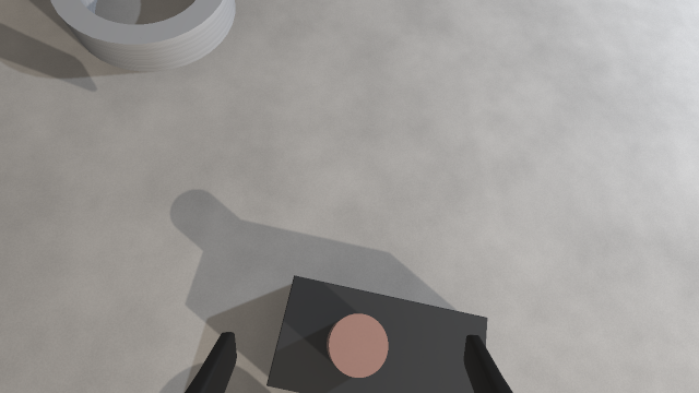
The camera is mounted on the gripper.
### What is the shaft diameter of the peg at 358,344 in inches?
1.0 inches

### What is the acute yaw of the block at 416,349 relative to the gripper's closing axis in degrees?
11°

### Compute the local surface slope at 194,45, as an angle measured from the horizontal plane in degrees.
90°

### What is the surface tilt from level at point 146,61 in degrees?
90°

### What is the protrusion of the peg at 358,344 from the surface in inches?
0.8 inches

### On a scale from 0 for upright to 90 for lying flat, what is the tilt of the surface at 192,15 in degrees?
90°

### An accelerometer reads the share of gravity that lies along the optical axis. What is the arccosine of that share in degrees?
21°

